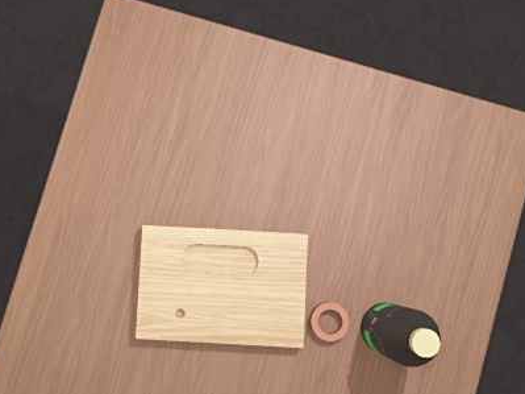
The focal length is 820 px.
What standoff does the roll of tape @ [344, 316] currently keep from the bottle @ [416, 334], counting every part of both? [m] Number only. 0.018
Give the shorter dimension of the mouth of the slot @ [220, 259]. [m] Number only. 0.038
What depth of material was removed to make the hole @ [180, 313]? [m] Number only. 0.012
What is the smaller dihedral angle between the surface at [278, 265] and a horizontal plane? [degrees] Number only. 0
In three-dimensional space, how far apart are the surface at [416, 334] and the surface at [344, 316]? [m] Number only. 0.179
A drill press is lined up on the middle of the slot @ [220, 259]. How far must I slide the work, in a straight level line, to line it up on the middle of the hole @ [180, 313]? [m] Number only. 0.085
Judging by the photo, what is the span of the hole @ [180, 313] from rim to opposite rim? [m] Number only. 0.012
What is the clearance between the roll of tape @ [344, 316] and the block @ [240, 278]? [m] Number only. 0.010
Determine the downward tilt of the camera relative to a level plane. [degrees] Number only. 84
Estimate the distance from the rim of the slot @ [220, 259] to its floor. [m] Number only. 0.011
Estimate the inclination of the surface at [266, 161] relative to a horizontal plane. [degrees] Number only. 0
